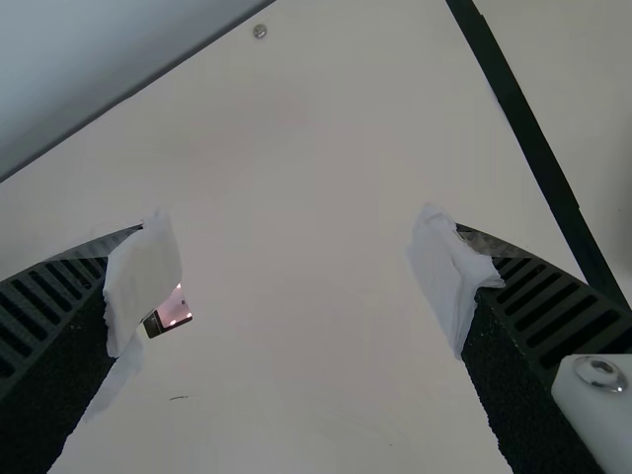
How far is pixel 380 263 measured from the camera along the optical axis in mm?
354

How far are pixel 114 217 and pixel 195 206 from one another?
0.105m

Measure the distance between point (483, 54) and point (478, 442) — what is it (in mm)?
335

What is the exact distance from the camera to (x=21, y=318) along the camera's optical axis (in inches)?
2.84

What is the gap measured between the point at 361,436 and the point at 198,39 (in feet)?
1.474

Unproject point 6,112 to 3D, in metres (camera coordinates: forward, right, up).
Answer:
(0.440, -0.356, 0.143)

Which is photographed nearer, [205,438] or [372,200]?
[372,200]

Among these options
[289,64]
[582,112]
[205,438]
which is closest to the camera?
[582,112]

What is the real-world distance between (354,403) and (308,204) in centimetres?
19.2

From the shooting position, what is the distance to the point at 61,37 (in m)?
0.376

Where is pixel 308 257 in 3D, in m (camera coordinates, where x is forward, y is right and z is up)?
(0.372, -0.008, -0.020)

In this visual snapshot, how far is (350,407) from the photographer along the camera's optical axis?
0.365m

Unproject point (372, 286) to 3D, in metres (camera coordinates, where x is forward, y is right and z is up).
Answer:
(0.356, 0.051, -0.046)

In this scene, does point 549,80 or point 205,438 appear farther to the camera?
point 205,438

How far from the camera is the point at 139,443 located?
43.1 centimetres

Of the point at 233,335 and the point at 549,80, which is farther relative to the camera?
the point at 233,335

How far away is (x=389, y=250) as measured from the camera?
35.1 centimetres

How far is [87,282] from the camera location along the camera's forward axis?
0.083m

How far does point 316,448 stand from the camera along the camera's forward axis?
375mm

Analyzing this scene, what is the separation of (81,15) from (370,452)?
0.495 meters

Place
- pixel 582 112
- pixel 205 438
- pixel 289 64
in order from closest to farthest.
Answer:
pixel 582 112 → pixel 289 64 → pixel 205 438

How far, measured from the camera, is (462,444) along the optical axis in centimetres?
33.9

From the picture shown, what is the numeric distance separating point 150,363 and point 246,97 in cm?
30.3
